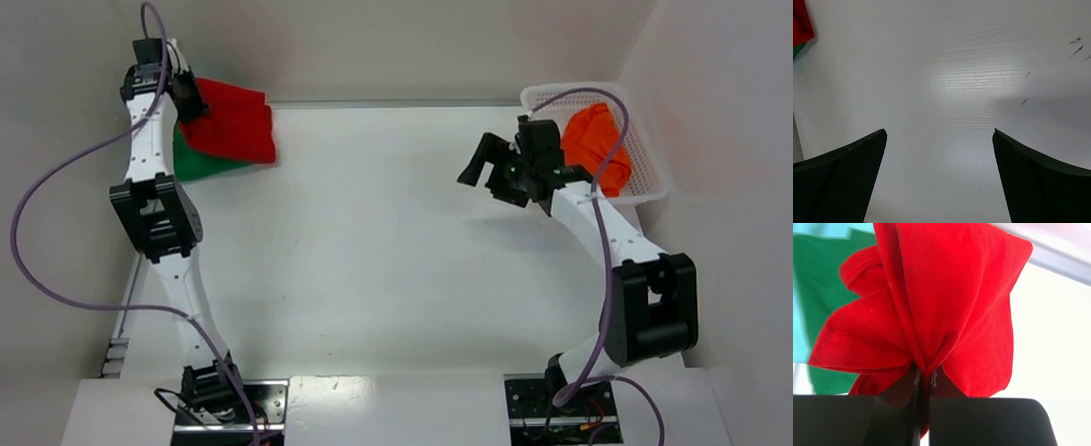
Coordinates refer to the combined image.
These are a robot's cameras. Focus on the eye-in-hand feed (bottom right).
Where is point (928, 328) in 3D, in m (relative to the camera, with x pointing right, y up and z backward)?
(-0.008, 0.003, -0.118)

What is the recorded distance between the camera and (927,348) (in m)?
0.12

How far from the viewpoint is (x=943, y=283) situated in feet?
0.40

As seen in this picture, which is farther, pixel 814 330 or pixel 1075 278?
pixel 1075 278

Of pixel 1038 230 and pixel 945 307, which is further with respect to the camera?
pixel 1038 230

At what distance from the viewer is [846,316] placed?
11.7 centimetres

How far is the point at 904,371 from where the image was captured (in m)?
0.12

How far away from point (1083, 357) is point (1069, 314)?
0.08m

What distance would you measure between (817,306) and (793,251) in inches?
2.07

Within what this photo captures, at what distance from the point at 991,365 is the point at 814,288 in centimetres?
18.6

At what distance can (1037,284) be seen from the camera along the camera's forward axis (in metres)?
0.32

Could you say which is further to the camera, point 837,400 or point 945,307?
point 945,307

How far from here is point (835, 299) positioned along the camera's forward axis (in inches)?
7.99

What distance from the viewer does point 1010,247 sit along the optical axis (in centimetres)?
15.7

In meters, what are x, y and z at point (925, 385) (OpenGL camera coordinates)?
(-0.008, -0.024, -0.093)

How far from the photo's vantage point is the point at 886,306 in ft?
0.40

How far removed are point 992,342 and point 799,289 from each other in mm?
189
